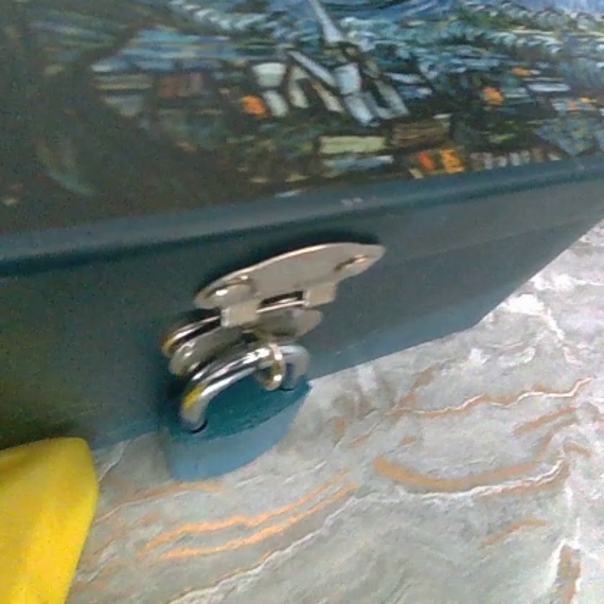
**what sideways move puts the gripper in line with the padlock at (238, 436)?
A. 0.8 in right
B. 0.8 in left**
B

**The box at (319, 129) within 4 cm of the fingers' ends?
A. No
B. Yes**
A

